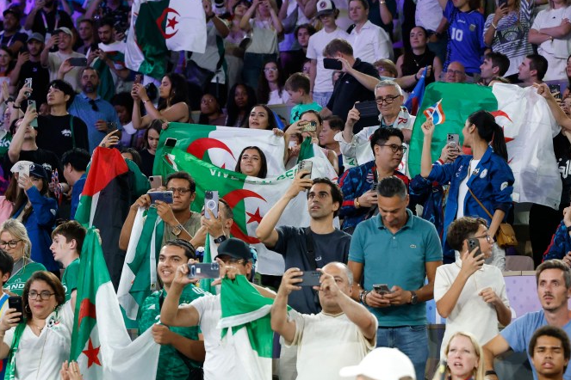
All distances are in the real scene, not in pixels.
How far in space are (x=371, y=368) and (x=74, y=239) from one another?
8.66m

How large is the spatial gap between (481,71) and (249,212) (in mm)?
4475

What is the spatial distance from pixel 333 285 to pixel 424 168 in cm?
522

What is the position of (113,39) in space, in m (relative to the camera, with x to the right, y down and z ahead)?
(-2.14, -1.87, 29.73)

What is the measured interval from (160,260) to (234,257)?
1.27 metres

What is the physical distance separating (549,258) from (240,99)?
8.62 m

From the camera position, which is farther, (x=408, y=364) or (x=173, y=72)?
(x=173, y=72)

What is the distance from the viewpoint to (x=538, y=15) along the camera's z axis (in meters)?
24.2

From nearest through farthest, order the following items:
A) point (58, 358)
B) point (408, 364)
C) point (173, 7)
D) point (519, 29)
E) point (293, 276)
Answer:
point (408, 364), point (293, 276), point (58, 358), point (519, 29), point (173, 7)

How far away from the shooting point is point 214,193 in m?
16.6

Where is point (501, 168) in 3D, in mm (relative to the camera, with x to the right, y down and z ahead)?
(1565, -159, 17389)

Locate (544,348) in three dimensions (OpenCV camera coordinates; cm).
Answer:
(145, 89, 1342)

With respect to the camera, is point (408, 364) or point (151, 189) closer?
point (408, 364)

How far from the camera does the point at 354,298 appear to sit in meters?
15.1

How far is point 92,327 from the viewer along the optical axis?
54.9ft

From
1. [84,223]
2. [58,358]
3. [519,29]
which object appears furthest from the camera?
[519,29]

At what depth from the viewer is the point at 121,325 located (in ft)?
54.6

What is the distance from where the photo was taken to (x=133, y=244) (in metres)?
18.0

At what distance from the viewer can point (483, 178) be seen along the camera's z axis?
17.4m

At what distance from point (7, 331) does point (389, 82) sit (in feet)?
15.5

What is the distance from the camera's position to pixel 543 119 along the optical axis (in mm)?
19913

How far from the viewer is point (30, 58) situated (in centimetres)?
2935

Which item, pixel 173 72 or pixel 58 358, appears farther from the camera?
pixel 173 72
